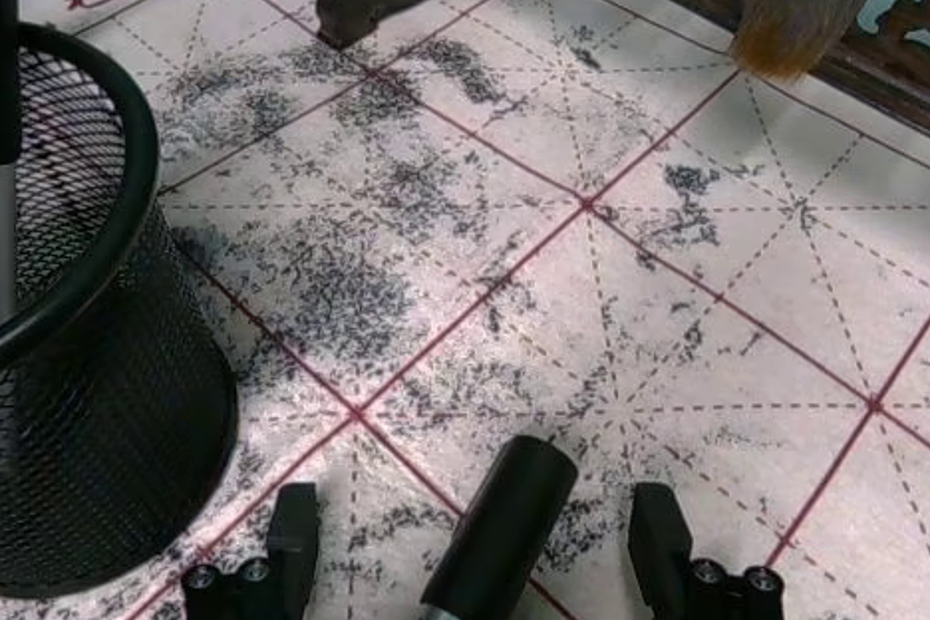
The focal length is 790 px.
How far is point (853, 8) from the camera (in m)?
0.18
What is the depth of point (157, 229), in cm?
14.6
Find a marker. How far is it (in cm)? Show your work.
Location: (481, 565)
Edge pixels: (448, 548), (523, 586)
Size in pixels = √((523 - 448)² + (586 - 548)²) = 84 px
Physical size ≈ 1.8 cm
Distance from the camera = focal length × physical size / size in pixels = 790 × 1.8 / 84 = 16.9 cm
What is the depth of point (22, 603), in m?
0.18
